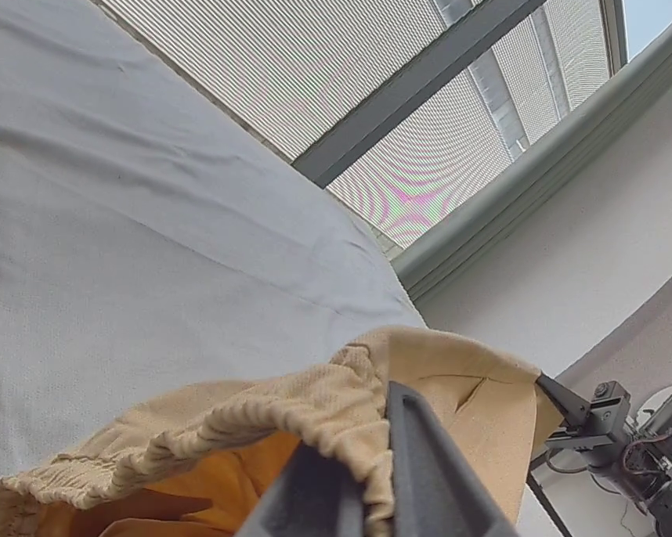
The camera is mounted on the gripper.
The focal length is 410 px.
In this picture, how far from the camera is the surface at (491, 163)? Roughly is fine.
6 feet.
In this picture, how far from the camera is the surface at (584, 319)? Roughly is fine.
6 feet.
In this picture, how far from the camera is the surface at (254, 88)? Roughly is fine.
4 feet.
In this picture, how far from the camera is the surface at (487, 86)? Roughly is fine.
5 feet.
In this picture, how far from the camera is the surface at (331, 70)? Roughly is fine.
4 feet.
